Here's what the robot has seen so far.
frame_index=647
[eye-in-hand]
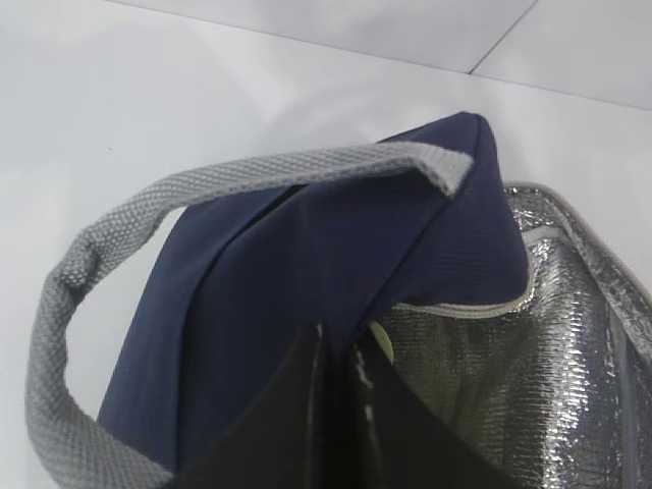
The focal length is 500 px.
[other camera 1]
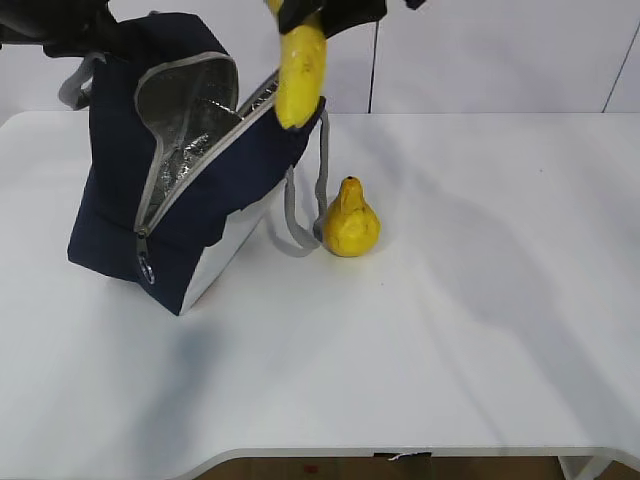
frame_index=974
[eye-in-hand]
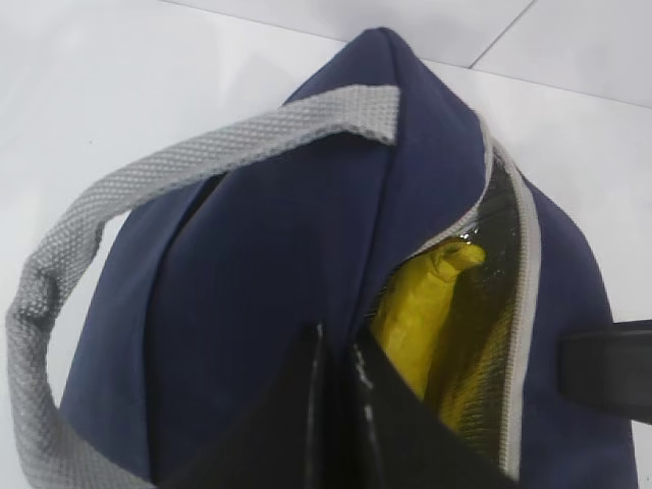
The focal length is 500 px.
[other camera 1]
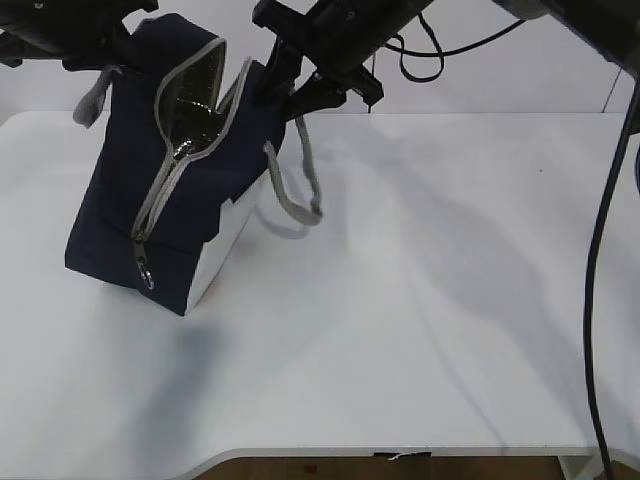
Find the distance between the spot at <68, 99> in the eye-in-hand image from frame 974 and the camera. 353 mm
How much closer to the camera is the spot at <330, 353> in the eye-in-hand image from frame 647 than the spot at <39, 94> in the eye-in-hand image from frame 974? 243 mm
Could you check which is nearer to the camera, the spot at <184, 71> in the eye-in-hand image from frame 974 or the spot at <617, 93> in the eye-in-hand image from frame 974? The spot at <184, 71> in the eye-in-hand image from frame 974
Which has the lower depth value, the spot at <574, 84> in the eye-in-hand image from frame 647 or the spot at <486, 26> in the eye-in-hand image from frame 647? The spot at <486, 26> in the eye-in-hand image from frame 647
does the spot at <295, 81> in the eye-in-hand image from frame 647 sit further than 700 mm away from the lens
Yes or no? No
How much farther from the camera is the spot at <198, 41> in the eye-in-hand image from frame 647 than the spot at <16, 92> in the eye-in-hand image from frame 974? 95 mm
